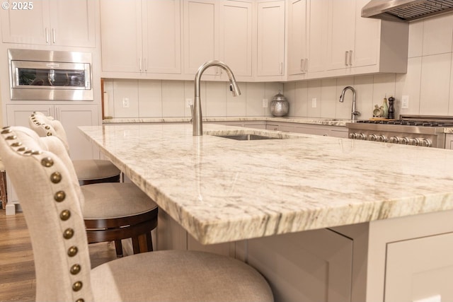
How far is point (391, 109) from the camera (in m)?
3.822
